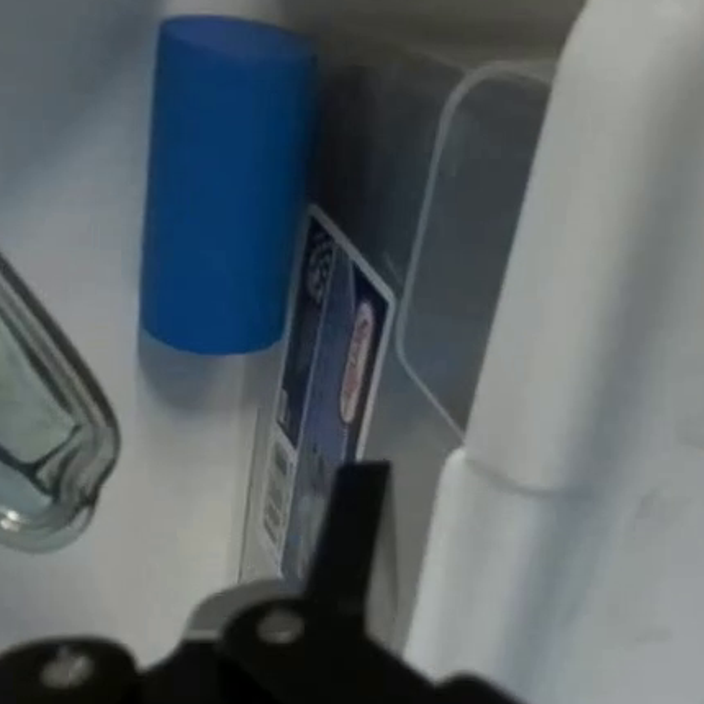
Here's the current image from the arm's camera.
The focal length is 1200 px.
Q: How far should the jaws open to grab the blue cylinder at <230, 66>?
A: 3.0 cm
Q: I'm curious how long the blue cylinder at <230, 66> is.
A: 6.6 cm
Q: From the camera, how far is the blue cylinder at <230, 66>?
A: 22.1 cm
